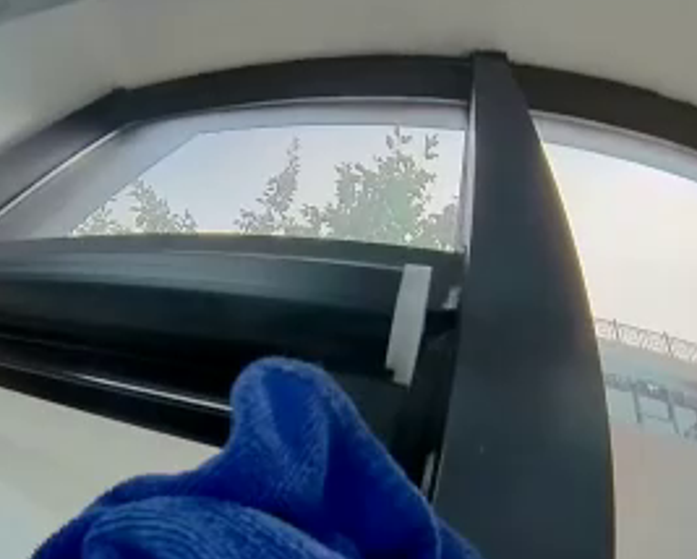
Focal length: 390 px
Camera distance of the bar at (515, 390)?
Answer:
roughly 138 mm
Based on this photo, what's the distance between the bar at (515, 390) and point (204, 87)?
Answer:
roughly 1082 mm
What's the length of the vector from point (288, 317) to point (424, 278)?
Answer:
roughly 58 mm
